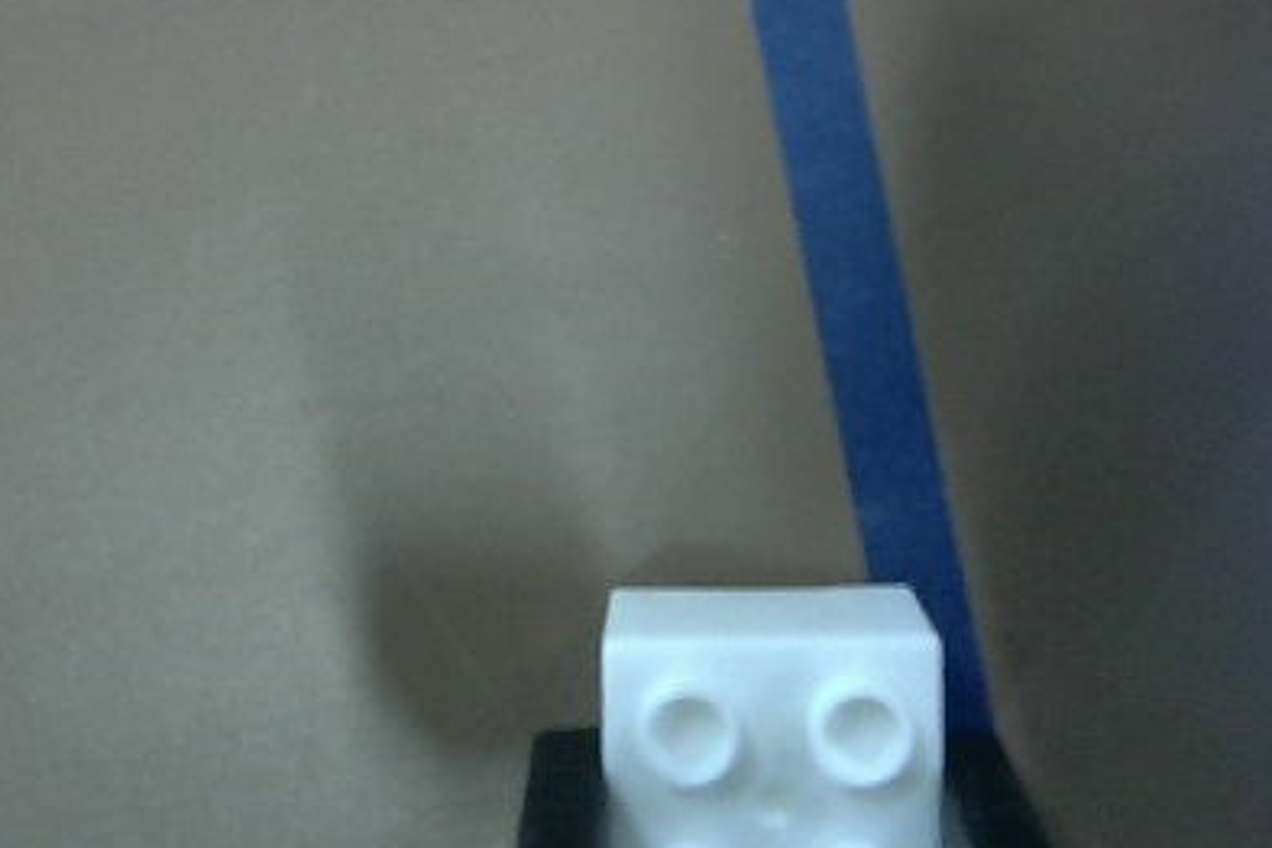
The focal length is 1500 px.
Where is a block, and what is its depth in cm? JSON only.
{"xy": [775, 716], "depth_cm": 14.4}
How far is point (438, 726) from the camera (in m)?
0.18
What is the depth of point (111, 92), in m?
0.17
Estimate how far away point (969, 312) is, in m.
0.17
